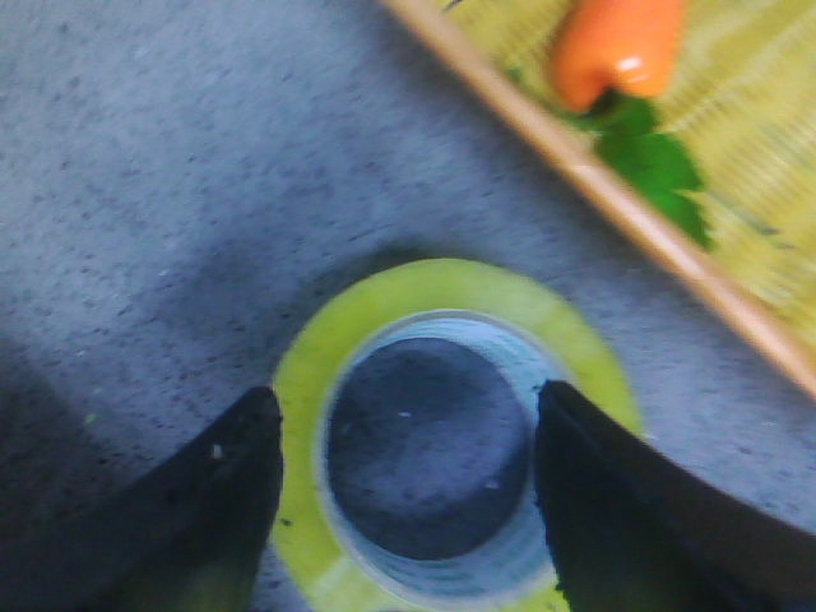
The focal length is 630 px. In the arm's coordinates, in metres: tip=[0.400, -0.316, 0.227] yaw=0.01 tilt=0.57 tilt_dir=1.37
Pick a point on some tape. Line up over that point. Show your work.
Tape: at (480, 306)
Going straight down, the gripper lands at: (358, 433)
Offset right in the image ≈ 0.029 m
Offset up in the image ≈ 0.039 m
Image right, in the arm's axes = (cos(yaw), sin(yaw)) = (cos(0.01), sin(0.01)) = (1.000, 0.010)
Image up, in the arm's axes = (-sin(yaw), cos(yaw)) = (-0.010, 1.000)
Move = offset right × image right + offset up × image up = 0.029 × (1.000, 0.010) + 0.039 × (-0.010, 1.000) = (0.029, 0.039) m
New position = tip + move = (0.400, -0.316) + (0.029, 0.039) = (0.429, -0.277) m
Length of the move = √(0.029² + 0.039²) = 0.049 m
Already lined up (within 0.02 m)? 0.049 ≥ 0.02, so no
